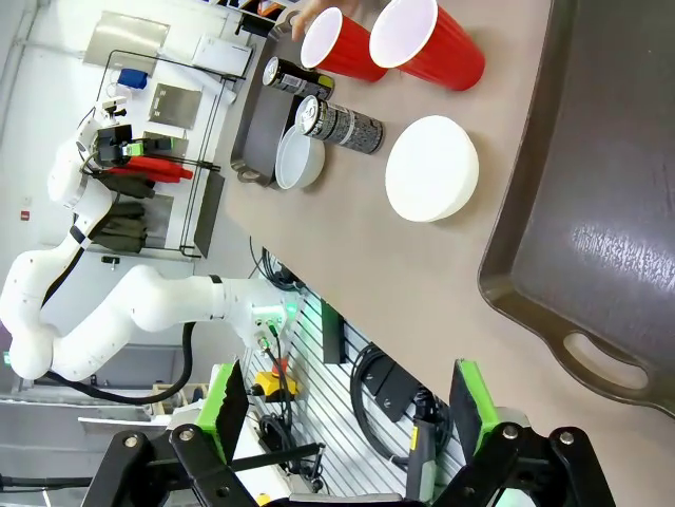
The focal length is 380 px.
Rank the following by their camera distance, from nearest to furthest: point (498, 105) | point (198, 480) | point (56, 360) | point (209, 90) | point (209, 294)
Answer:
1. point (198, 480)
2. point (498, 105)
3. point (56, 360)
4. point (209, 294)
5. point (209, 90)

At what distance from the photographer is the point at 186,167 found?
4.203 meters

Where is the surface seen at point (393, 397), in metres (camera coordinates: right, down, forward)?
(0.089, 0.235, 0.631)

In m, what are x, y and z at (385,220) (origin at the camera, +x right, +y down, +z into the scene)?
(0.056, -0.054, 0.493)

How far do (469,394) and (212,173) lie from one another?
4.659 metres

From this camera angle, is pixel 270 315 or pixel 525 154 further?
pixel 270 315

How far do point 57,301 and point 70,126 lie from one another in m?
2.183

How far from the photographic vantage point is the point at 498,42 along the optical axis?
36.1 cm

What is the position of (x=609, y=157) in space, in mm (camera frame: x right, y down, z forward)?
(228, -89, 264)

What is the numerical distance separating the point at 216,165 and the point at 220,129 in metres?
0.435

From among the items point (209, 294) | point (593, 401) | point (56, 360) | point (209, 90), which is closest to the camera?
point (593, 401)

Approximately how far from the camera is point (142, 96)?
3540mm

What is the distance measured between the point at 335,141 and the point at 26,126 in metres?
4.418

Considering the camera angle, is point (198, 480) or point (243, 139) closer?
point (198, 480)

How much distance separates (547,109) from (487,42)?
5.31 inches

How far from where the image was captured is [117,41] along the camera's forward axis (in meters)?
3.112

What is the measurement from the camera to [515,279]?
336mm

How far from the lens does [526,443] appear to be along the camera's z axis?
8.7cm

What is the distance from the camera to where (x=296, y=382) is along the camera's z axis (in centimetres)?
90.4

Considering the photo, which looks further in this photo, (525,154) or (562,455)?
(525,154)

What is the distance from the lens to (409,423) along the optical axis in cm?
61.0

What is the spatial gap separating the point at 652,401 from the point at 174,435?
0.299 metres

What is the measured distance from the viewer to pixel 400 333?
45.3 cm
